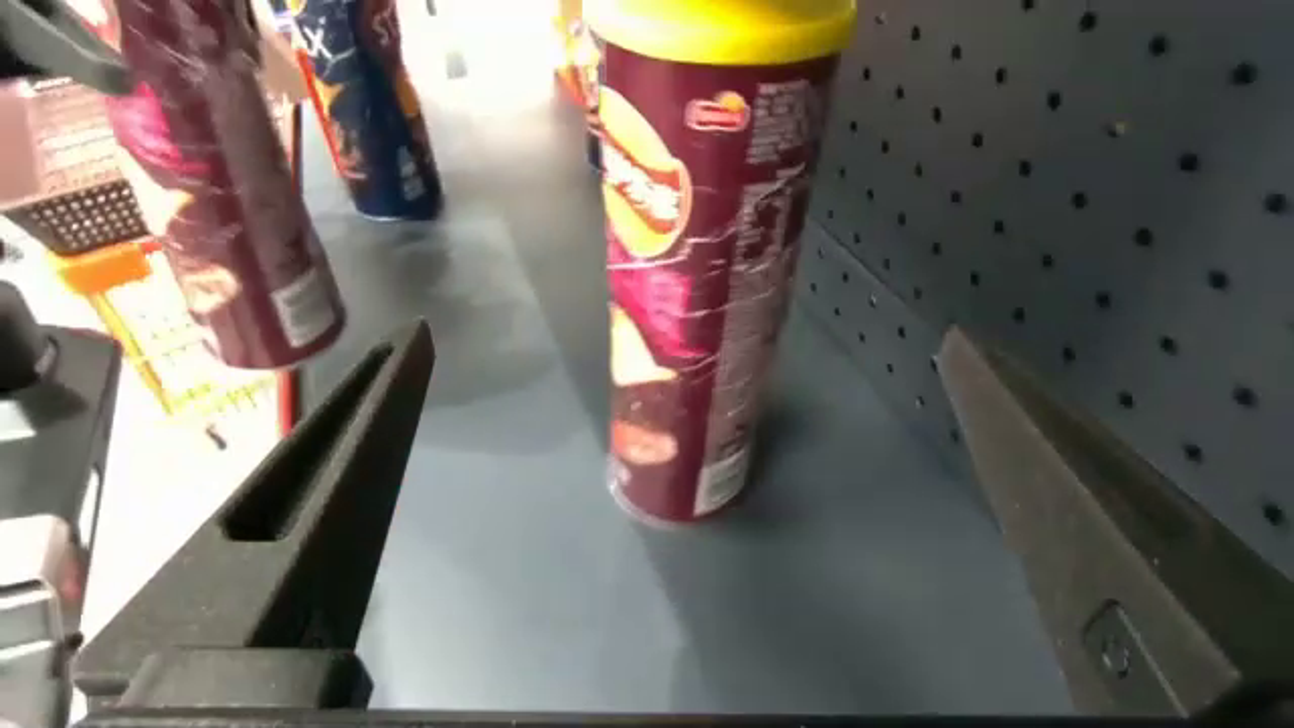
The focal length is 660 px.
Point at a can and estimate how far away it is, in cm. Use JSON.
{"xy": [348, 29], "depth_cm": 38.4}
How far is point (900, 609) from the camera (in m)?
0.273
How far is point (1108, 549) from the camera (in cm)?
7.9
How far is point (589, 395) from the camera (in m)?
0.363
